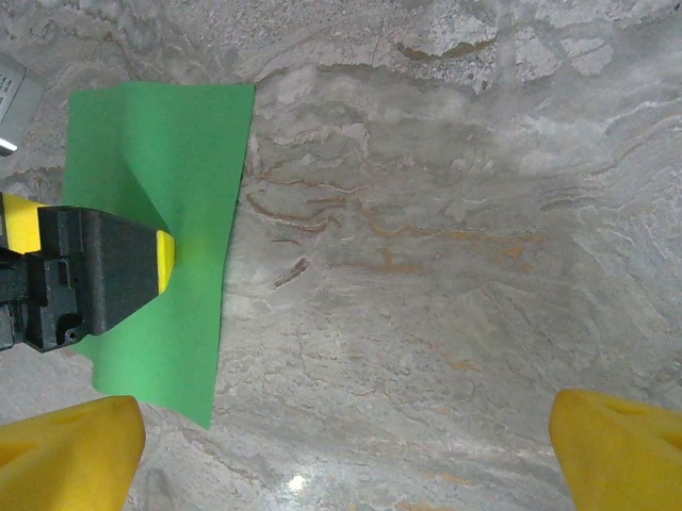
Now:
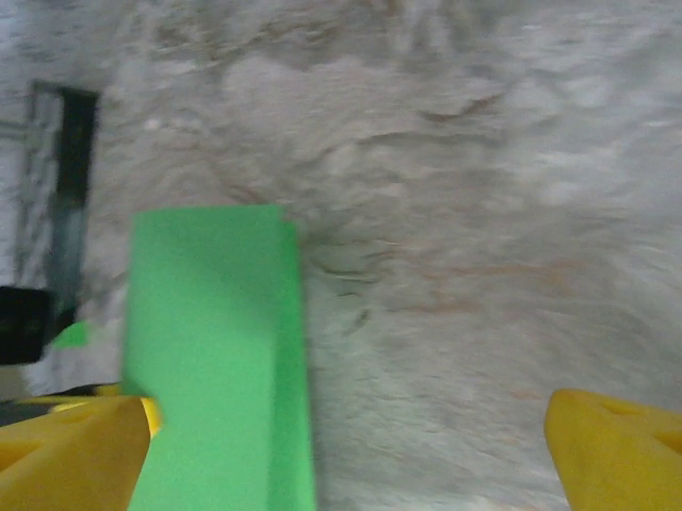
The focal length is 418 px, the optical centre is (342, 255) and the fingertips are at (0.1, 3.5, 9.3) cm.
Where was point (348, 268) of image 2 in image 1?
[288, 212]
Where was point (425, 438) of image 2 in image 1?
[352, 400]
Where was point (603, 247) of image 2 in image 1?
[571, 225]
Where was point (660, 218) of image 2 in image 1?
[633, 204]
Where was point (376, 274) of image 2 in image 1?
[320, 222]
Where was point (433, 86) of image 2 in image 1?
[417, 17]
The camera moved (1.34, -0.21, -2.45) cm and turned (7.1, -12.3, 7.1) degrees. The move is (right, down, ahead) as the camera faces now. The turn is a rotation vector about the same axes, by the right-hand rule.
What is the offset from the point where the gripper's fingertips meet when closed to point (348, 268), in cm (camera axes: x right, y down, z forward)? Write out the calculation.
In image 1: (288, 212)
Lens distortion: small
Without the rotation = (288, 212) rotated by (-7.1, 12.3, -7.1) degrees = (376, 265)
Disparity in x = 376 - 348 = 28 px
Pixels from centre = 376 - 342 = 34 px
Depth = (focal length * move right - pixels from centre * move ahead) / disparity = (418 * 1.34 - 34 * (-2.45)) / 28 = (560.12 - (-83.3)) / 28 = 643.42 / 28 = 23.0 cm
Right of the camera = (x - centre x) * depth / focal length = (348 - 342) * 23.0 / 418 = 0.3 cm
Down from the camera = (y - centre y) * depth / focal length = (268 - 255) * 23.0 / 418 = 0.7 cm
Offset = (right, down, depth) - fingertips = (0.3, 0.7, 23.0) - (0.1, 3.5, 9.3) = (0.2, -2.8, 13.7) cm
Is that point where the fingertips would close? no
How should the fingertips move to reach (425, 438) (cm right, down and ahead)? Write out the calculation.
In image 1: (352, 400)
Lens distortion: small
Without the rotation = (352, 400) rotated by (-7.1, 12.3, -7.1) degrees = (470, 459)
Disparity in x = 470 - 425 = 45 px
Pixels from centre = 470 - 342 = 128 px
Depth = (focal length * move right - pixels from centre * move ahead) / disparity = (418 * 1.34 - 128 * (-2.45)) / 45 = (560.12 - (-313.6)) / 45 = 873.72 / 45 = 19.4 cm
Right of the camera = (x - centre x) * depth / focal length = (425 - 342) * 19.4 / 418 = 3.9 cm
Down from the camera = (y - centre y) * depth / focal length = (438 - 255) * 19.4 / 418 = 8.5 cm
Offset = (right, down, depth) - fingertips = (3.9, 8.5, 19.4) - (0.1, 3.5, 9.3) = (3.8, 5.0, 10.1) cm
Is that point where the fingertips would close? no
